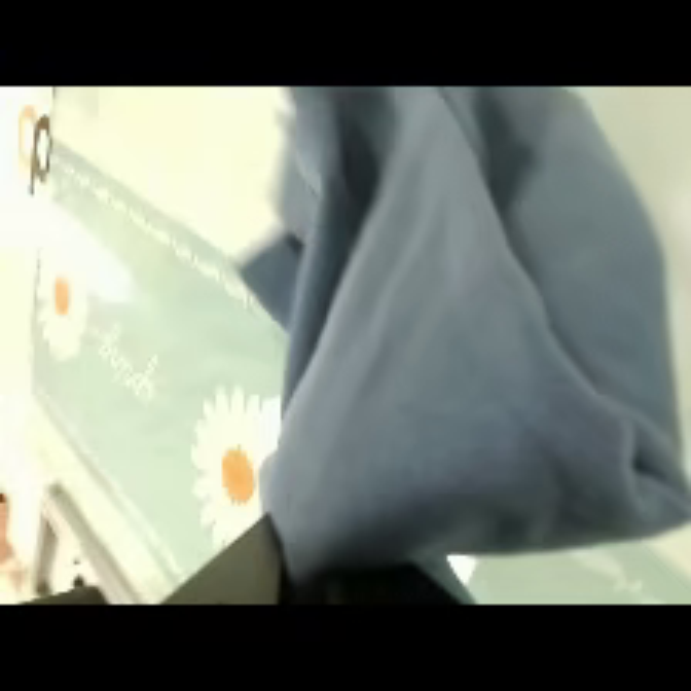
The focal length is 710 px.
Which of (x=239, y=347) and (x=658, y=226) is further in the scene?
(x=239, y=347)

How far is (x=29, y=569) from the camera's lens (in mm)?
886

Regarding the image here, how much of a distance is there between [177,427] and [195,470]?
4.0 cm

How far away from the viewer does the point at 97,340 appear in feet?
2.181

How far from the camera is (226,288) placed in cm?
48.7

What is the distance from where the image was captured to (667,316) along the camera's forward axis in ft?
0.868

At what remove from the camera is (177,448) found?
56.5cm

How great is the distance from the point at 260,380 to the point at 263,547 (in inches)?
12.27

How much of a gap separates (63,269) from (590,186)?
1.841 ft

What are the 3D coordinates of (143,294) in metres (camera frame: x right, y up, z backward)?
(-0.129, 0.074, -0.585)

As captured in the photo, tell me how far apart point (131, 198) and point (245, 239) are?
16.7 centimetres

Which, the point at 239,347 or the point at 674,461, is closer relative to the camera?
the point at 674,461

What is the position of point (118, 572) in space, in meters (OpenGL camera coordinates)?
(-0.174, -0.181, -0.677)

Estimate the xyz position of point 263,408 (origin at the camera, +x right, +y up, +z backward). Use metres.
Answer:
(-0.024, -0.016, -0.468)

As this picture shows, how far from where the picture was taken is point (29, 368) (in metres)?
0.818

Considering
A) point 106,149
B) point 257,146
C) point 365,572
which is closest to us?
point 365,572

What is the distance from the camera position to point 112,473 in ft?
2.190

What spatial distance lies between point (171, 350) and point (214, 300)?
78mm

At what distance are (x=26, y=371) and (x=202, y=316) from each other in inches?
15.73

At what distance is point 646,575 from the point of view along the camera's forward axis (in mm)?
281

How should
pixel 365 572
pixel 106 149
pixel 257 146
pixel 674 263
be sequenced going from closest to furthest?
pixel 365 572, pixel 674 263, pixel 257 146, pixel 106 149

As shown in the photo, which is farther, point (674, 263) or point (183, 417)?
point (183, 417)

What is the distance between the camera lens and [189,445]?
549 millimetres
